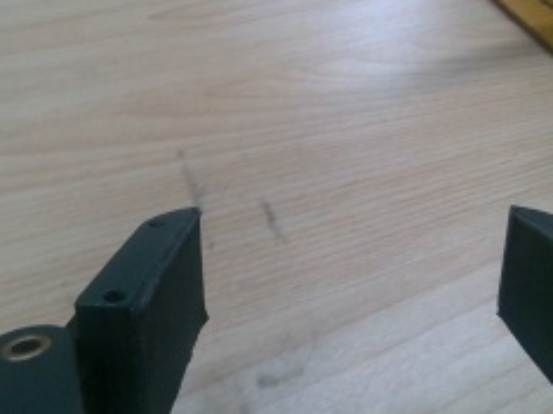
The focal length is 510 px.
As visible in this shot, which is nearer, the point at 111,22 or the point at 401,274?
the point at 401,274

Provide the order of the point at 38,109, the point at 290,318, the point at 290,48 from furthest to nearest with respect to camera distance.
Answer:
the point at 290,48
the point at 38,109
the point at 290,318

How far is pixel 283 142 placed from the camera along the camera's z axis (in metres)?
0.185

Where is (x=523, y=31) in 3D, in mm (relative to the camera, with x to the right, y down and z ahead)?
(114, -81, 230)

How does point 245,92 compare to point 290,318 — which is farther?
point 245,92

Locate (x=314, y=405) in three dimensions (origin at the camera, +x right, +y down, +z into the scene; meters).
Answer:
(0.010, 0.052, 0.131)

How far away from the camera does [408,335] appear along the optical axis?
143 mm

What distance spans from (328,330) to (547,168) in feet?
0.343

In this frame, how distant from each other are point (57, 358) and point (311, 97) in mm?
153

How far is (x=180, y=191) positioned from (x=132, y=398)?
10.4 centimetres

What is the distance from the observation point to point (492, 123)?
0.194m

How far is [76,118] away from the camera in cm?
18.9

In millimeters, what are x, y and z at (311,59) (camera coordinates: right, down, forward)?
(15, -61, 213)

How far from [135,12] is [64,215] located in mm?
109

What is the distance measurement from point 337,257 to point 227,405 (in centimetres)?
5.4

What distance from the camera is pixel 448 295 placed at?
0.150 meters

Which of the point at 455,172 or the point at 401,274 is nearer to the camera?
the point at 401,274

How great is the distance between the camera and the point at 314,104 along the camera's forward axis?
197 mm

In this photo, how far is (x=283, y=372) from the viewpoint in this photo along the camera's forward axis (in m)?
0.136

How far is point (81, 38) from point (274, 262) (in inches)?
5.22

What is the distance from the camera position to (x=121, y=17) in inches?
8.89

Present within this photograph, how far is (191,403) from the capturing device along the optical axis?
0.429 feet

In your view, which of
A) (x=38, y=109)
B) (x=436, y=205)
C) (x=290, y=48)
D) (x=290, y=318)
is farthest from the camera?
(x=290, y=48)
